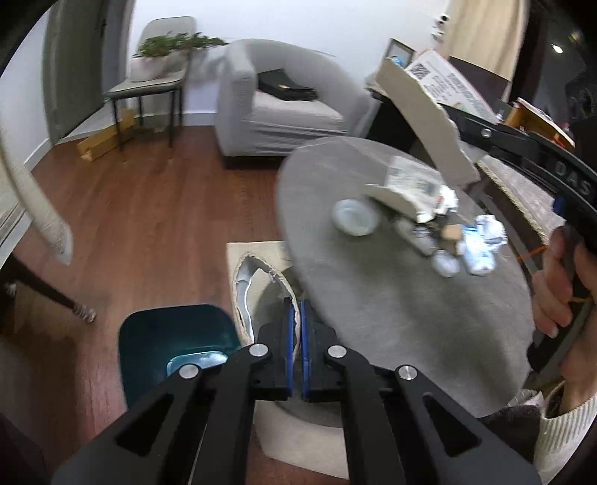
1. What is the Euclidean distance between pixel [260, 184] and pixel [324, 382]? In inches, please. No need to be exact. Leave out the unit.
42
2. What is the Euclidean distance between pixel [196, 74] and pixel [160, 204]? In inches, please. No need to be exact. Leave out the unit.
39
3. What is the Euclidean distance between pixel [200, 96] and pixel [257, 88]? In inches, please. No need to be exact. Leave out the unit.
19
